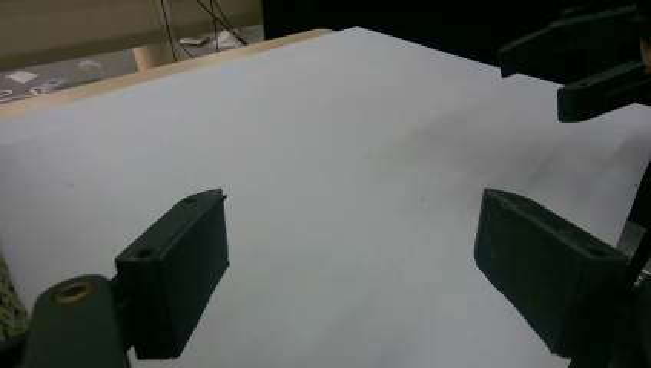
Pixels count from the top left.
> How much greater is the camera distance to the spot at 195,17 than to the spot at 42,154? Answer in a sentence.
The difference in camera distance, the spot at 195,17 minus the spot at 42,154, is 1182 mm.
> How much greater is the camera distance to the spot at 433,77 than to the spot at 89,267? Answer in a sentence.
The difference in camera distance, the spot at 433,77 minus the spot at 89,267, is 277 mm.
> How much greater is the camera distance to the spot at 129,109 than to the spot at 307,312? Answer in a sentence.
The difference in camera distance, the spot at 129,109 minus the spot at 307,312, is 171 mm.
> Is the spot at 353,308 in excess of 100 mm from the lens?
yes
> Say how far the spot at 195,17 is from the spot at 89,267. Answer in a sentence.
In the real scene, the spot at 195,17 and the spot at 89,267 are separated by 1561 mm, point to point.
> The spot at 353,308 from the spot at 42,154, distance? Answer in a sentence.
The actual distance between the spot at 353,308 and the spot at 42,154 is close to 309 mm.
